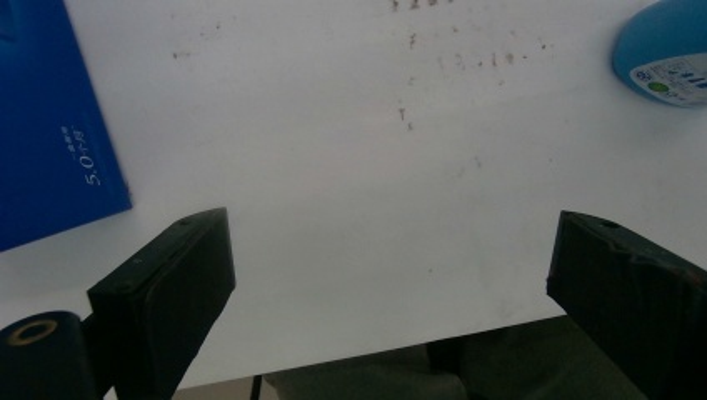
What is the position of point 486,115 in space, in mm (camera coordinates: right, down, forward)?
(86, -55, 235)

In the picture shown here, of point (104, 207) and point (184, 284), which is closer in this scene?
point (184, 284)

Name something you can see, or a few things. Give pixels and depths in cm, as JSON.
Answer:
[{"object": "box", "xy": [50, 125], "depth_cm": 18.1}]

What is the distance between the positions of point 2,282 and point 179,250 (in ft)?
0.874

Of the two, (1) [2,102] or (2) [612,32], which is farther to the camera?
(2) [612,32]

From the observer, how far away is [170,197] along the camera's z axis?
236 mm

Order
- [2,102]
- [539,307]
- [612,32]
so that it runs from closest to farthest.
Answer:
[2,102] → [612,32] → [539,307]

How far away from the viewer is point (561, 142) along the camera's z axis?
24.0 centimetres

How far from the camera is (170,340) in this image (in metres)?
0.068

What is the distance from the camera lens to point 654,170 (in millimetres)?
246

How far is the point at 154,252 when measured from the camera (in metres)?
0.073

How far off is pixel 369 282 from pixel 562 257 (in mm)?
175

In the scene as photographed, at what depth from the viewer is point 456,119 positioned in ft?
0.769

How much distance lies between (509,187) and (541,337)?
226 mm

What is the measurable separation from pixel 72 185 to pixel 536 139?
27.5 centimetres

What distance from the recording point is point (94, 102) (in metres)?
0.217

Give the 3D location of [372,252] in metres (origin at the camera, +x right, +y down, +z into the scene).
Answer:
(0.013, 0.036, 0.248)

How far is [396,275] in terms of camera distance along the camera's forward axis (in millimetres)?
252
